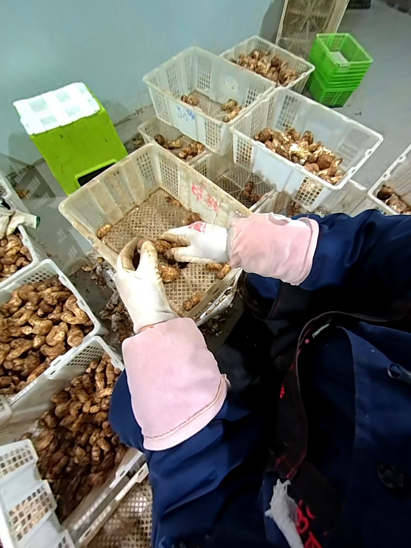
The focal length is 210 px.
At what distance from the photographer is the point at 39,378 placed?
0.63m

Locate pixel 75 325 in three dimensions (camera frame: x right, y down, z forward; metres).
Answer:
(-0.456, 0.181, 0.730)

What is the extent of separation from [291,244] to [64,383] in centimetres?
84.7

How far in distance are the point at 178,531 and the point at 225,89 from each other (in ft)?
4.83

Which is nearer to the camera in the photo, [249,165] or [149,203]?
[149,203]

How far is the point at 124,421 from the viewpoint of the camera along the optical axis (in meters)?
0.31

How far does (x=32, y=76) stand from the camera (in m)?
1.23

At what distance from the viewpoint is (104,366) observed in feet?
2.43

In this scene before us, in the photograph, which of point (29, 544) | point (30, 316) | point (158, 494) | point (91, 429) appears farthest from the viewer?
point (30, 316)

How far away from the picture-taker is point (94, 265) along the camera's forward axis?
3.020 feet

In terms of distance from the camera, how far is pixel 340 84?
1.27m

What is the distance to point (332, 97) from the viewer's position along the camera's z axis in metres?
1.34

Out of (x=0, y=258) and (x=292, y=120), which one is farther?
(x=292, y=120)

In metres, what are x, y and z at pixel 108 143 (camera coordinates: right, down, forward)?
(-0.468, -0.632, 1.003)

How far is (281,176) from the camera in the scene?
81.1cm

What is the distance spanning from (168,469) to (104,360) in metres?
0.64

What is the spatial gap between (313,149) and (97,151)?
0.99m

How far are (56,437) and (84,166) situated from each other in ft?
3.68

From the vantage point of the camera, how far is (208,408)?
9.63 inches

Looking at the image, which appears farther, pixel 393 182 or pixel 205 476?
pixel 393 182

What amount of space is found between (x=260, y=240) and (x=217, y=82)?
120.1 cm

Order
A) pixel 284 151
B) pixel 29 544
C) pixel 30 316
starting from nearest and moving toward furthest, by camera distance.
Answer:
pixel 29 544
pixel 30 316
pixel 284 151

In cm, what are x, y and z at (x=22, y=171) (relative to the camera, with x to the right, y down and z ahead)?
(-99.6, -55.7, 112.9)
